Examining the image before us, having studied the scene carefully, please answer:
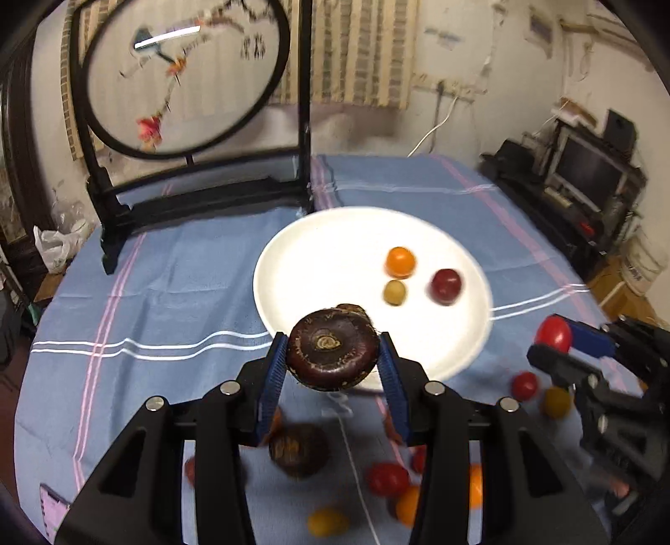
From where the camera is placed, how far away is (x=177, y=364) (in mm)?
209

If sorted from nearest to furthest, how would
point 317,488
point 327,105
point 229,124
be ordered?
1. point 317,488
2. point 229,124
3. point 327,105

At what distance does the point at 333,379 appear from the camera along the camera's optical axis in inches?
3.97

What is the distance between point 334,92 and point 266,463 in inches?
40.77

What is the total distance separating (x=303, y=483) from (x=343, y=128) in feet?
3.622

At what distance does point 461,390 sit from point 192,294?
308mm

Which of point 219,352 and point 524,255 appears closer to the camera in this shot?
point 219,352

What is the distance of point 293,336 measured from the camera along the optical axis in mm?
114

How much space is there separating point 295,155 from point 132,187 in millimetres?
261

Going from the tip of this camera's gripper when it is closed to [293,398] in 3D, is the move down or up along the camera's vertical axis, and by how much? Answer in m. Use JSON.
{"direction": "down", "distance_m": 0.068}

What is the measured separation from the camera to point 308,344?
10.9 cm

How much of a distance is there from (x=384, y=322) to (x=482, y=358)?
0.115 meters

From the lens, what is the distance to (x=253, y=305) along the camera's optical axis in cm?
26.1

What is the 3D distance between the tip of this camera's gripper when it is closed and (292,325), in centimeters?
11.7

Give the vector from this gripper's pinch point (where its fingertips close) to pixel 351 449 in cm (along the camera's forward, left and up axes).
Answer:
(3.9, -1.6, -10.2)

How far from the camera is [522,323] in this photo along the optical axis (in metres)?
0.256

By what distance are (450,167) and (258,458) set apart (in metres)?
0.691

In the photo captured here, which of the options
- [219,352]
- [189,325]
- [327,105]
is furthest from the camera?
[327,105]

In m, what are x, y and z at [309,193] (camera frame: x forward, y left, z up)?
(0.349, 0.030, 0.115)

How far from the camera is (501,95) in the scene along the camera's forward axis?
0.845 metres

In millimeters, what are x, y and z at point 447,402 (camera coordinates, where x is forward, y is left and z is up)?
(67, -36, -39)

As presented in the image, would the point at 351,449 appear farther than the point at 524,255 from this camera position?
No

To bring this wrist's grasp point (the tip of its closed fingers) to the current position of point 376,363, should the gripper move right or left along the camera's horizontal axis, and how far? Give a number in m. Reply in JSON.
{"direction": "right", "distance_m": 0.021}

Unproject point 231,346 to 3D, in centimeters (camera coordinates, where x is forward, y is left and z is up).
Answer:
(22.4, 9.4, -6.6)

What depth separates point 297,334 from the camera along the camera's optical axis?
0.114 meters

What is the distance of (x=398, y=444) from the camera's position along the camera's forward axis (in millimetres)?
172

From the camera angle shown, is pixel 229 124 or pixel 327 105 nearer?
pixel 229 124
